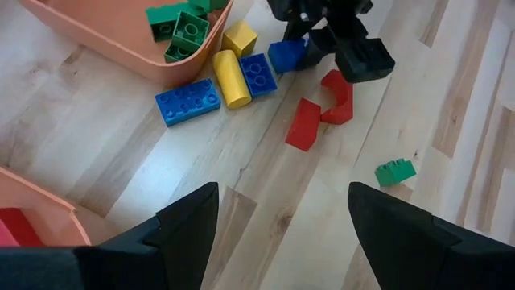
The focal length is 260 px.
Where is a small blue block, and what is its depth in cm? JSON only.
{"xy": [190, 101], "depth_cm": 28.3}
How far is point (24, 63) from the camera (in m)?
0.272
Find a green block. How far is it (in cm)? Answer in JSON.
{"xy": [191, 26], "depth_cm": 27.5}
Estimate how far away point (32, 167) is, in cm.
25.4
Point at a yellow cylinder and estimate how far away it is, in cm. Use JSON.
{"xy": [228, 71], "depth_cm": 29.2}
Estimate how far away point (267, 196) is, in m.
0.301
